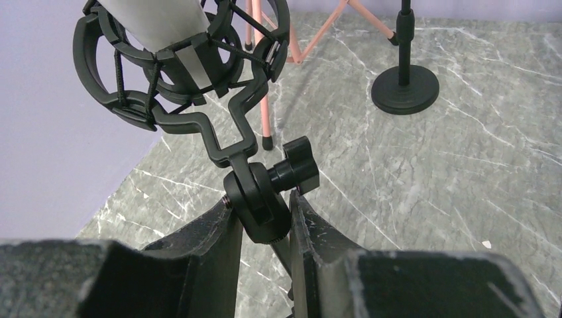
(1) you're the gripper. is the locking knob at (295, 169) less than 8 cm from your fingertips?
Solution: Yes.
